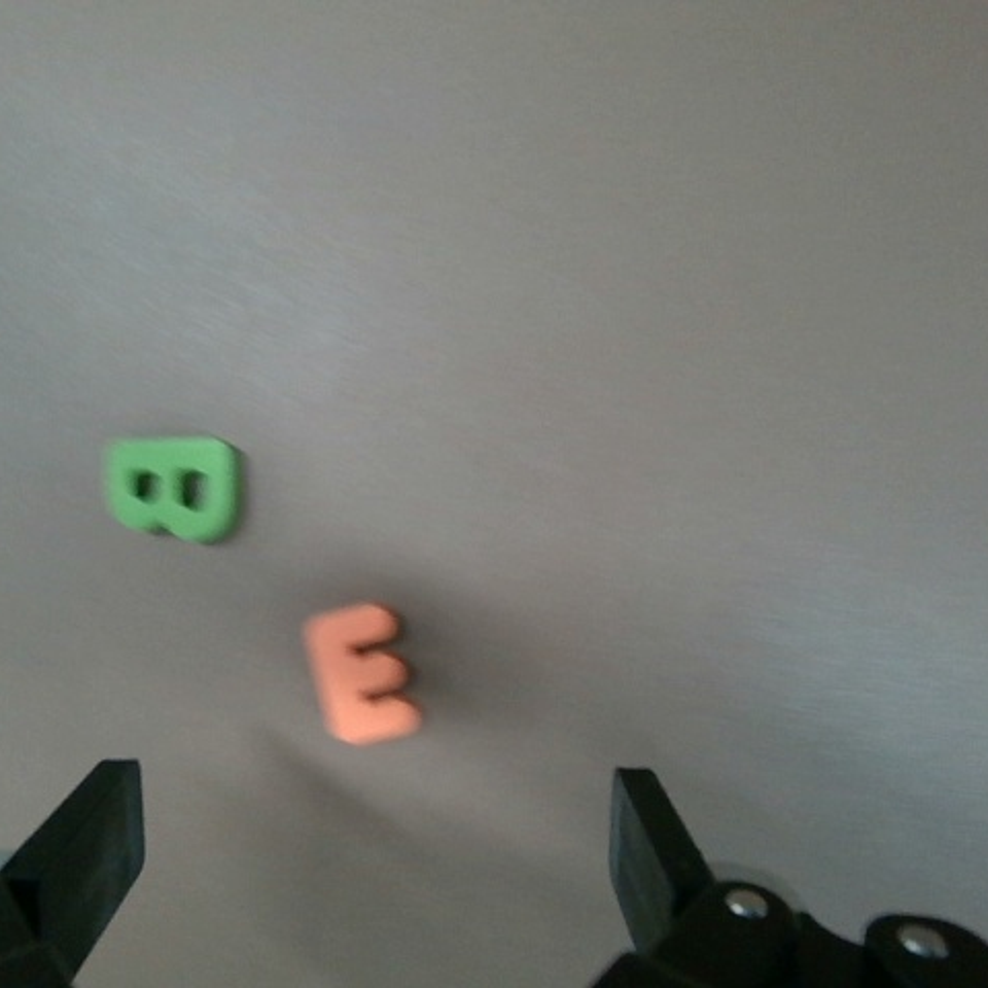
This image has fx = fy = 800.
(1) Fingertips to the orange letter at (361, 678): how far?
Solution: That's about 0.038 m.
